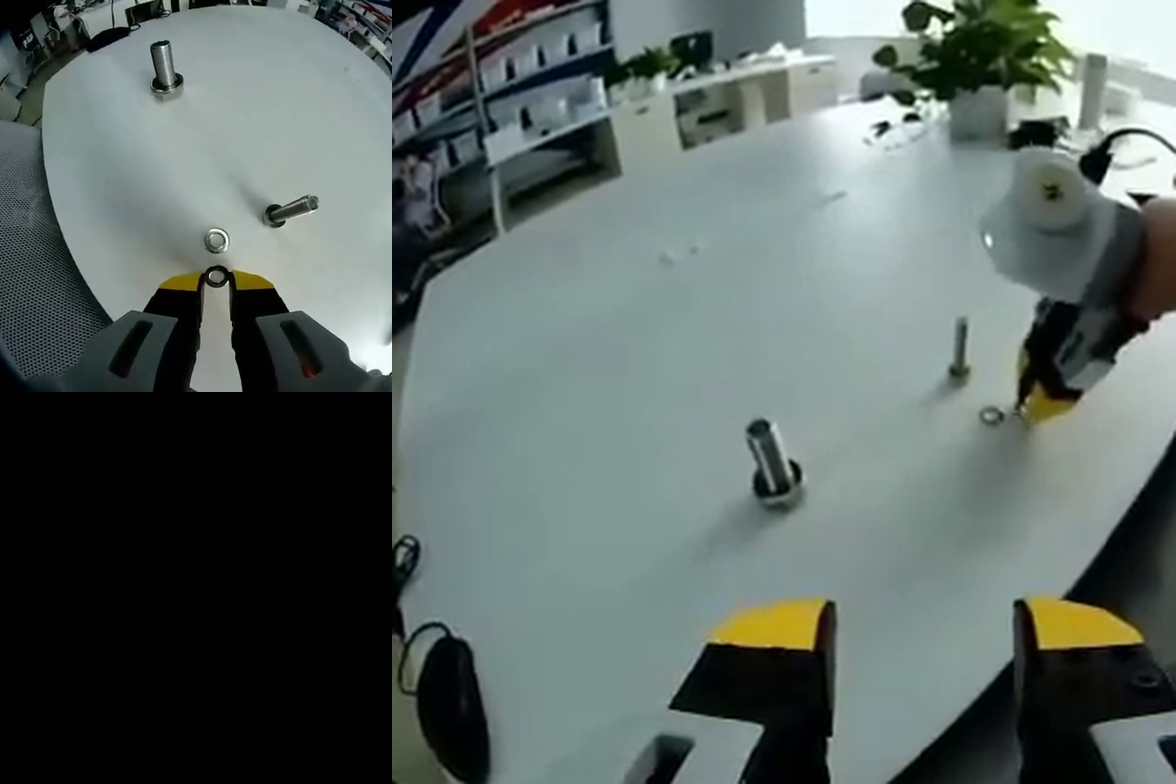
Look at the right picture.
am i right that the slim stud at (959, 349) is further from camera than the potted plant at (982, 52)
No
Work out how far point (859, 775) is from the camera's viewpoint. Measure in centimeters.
About 19.6 cm
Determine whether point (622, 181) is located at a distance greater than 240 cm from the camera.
No
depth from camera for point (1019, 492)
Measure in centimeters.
About 29.6 cm
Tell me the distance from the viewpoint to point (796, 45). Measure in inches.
About 150.7 in
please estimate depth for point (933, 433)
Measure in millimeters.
About 350 mm
